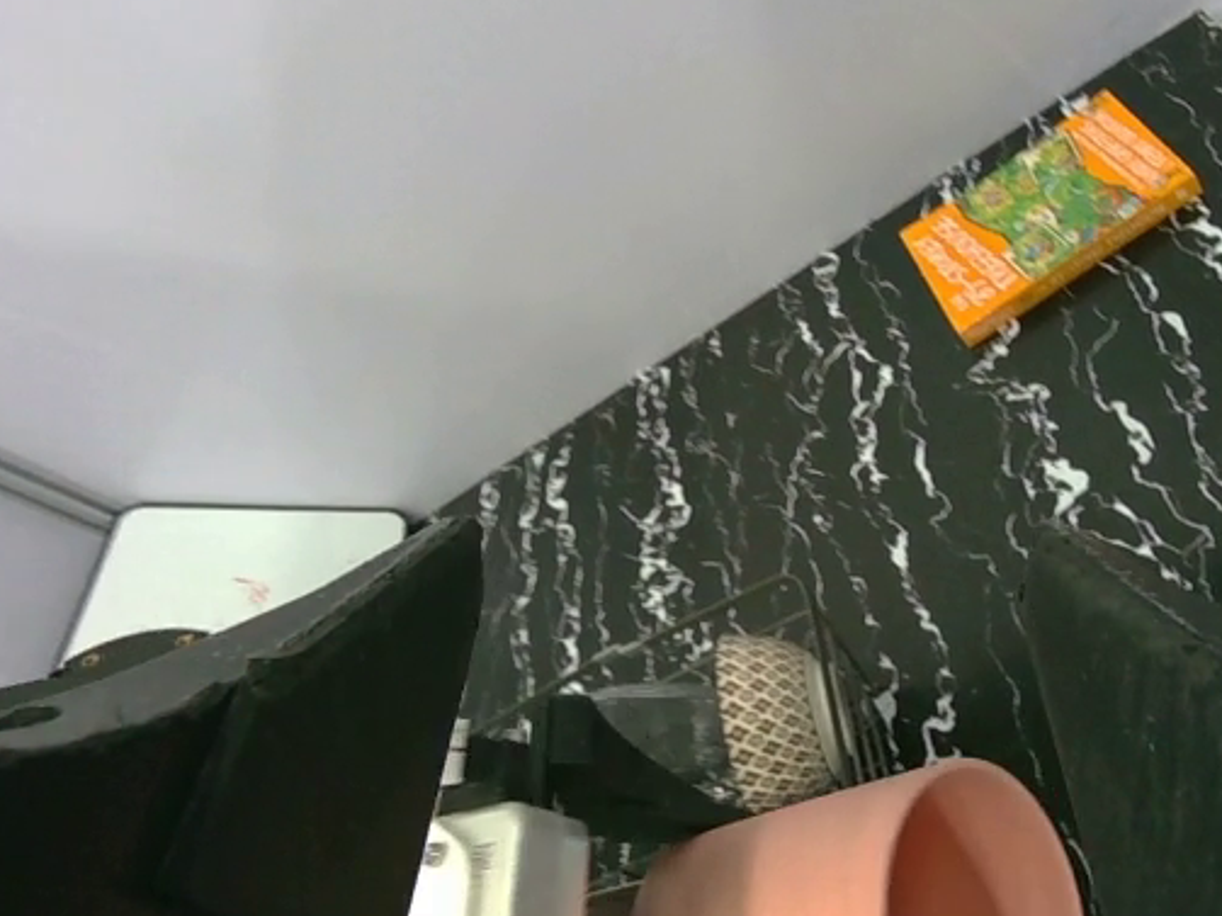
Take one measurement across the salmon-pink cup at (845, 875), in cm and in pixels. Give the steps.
Actual size ≈ 13.4 cm
Edges: (649, 875), (1072, 875)
Apparent size = 1072 - 649 = 423 px
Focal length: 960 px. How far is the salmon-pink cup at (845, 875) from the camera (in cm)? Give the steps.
Distance from the camera = focal length × actual size / apparent size = 960 × 13.4 / 423 = 30.4 cm
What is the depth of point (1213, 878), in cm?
8.6
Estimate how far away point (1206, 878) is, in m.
0.087
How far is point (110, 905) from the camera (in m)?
0.065
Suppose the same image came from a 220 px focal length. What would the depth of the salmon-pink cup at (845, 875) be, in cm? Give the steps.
Distance from the camera = focal length × actual size / apparent size = 220 × 13.4 / 423 = 7.0 cm
